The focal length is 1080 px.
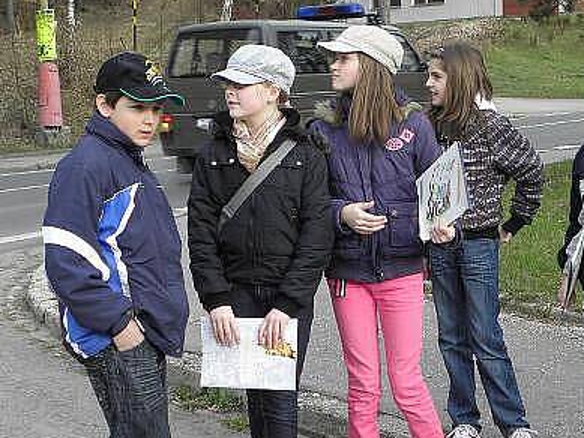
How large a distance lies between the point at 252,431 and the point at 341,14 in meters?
12.9

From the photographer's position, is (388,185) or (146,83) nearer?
(146,83)

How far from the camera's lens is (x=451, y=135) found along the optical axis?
15.1 ft

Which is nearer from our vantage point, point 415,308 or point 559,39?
point 415,308

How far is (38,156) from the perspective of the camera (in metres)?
21.1

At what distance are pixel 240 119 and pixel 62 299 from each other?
37.3 inches

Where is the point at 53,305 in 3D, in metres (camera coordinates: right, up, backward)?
(-1.79, -0.65, -8.20)

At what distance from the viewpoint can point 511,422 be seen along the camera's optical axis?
4749mm

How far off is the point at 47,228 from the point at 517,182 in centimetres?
216

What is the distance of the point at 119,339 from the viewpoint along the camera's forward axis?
11.3 feet

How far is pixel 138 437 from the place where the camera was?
11.7 feet

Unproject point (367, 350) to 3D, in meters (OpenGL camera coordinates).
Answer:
(0.30, -0.52, -4.24)

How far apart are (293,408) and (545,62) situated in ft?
139

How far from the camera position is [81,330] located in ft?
11.4

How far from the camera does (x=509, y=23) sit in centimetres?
4868

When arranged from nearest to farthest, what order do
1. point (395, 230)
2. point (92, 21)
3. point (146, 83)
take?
point (146, 83)
point (395, 230)
point (92, 21)

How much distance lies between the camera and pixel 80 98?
2693cm

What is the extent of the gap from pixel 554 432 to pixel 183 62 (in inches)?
441

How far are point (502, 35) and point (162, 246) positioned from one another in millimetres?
45893

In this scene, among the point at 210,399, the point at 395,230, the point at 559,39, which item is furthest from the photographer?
the point at 559,39

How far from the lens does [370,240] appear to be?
419 centimetres

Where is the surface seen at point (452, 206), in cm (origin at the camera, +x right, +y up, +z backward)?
(60, 5, -404)

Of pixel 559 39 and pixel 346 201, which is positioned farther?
pixel 559 39
